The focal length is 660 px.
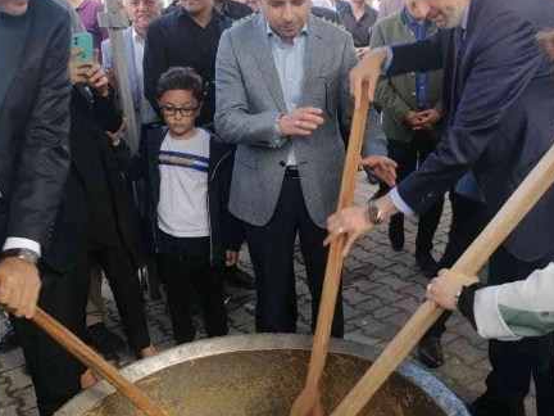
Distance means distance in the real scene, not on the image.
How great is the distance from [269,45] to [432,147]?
2.14m

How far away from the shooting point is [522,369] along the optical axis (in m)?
2.89

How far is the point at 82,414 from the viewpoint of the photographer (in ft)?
7.67

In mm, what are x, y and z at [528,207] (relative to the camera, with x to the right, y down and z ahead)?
(703, -3, 1777)

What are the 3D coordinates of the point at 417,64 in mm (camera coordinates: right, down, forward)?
(696, -708, 3228)

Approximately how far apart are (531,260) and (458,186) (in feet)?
2.95

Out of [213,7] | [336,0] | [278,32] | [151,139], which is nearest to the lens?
[278,32]

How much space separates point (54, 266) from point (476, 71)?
6.44 feet

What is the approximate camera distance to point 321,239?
334 centimetres

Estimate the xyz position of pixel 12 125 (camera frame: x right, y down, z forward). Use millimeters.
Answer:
(-983, -307, 2599)

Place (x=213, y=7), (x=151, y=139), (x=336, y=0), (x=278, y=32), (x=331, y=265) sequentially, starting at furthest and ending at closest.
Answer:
(x=336, y=0)
(x=213, y=7)
(x=151, y=139)
(x=278, y=32)
(x=331, y=265)

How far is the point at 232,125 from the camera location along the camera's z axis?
10.3ft

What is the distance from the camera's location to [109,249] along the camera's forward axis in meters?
3.77

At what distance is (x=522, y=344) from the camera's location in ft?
9.27

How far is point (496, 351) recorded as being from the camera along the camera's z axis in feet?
9.85

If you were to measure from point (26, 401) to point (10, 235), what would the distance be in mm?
1612

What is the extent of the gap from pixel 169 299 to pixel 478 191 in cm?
194

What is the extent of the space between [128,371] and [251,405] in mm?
562

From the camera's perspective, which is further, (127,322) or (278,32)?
(127,322)

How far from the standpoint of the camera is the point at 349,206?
252 cm

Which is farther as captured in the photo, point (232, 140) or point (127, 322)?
point (127, 322)

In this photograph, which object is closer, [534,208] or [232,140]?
[534,208]

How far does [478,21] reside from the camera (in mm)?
2475
